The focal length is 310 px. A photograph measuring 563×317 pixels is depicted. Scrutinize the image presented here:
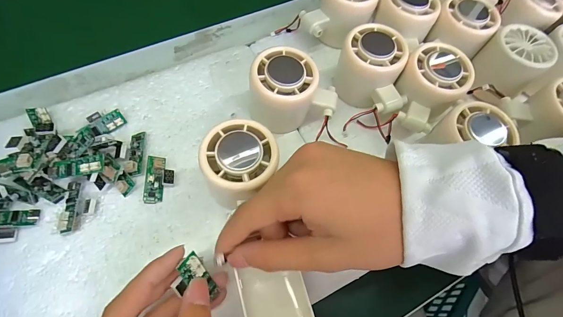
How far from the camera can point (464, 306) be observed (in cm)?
55.6

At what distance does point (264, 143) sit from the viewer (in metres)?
0.221

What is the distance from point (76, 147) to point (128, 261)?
98 mm

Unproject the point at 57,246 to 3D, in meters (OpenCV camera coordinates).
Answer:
(-0.168, 0.066, 0.232)

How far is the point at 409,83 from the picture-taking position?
0.266m

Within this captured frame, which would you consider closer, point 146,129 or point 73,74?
point 146,129

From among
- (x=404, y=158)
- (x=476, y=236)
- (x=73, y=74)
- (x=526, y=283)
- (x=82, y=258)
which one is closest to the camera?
(x=476, y=236)

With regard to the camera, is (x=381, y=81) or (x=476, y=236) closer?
(x=476, y=236)

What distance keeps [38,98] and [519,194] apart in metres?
0.383

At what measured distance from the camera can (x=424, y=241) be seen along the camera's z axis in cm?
16.1

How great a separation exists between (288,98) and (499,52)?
7.94 inches

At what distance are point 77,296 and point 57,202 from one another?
0.074 m

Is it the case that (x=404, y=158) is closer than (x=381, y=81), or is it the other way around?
(x=404, y=158)

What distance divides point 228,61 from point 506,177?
0.251 meters

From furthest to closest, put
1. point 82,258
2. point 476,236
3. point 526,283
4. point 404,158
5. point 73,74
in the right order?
point 73,74
point 526,283
point 82,258
point 404,158
point 476,236

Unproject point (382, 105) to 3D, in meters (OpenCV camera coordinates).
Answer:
(0.087, -0.046, 0.268)

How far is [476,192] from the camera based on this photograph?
159 mm

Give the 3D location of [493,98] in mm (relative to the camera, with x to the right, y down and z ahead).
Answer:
(201, -57, 293)

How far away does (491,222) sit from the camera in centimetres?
15.3

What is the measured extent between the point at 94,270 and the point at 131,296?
8.2 centimetres

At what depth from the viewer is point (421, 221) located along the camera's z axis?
0.159 m

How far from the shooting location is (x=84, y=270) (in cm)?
22.7

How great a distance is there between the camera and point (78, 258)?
230 mm
